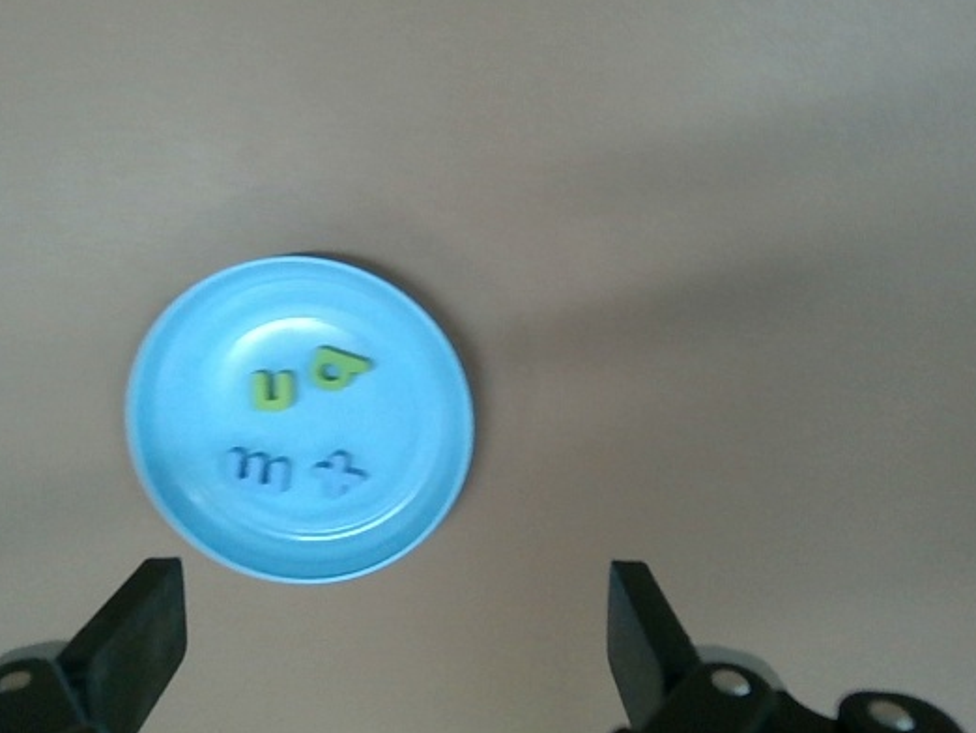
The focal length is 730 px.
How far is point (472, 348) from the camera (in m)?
0.436
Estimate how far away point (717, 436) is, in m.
0.446
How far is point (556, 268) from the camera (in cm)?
42.6
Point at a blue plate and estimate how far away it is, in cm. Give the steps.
Location: (300, 408)
Edges: (128, 419), (472, 419)
Apparent span = 472 - 128 = 344 px
Real span: about 20.1 cm
Depth = focal length * real span / apparent span = 730 * 20.1 / 344 = 42.7 cm
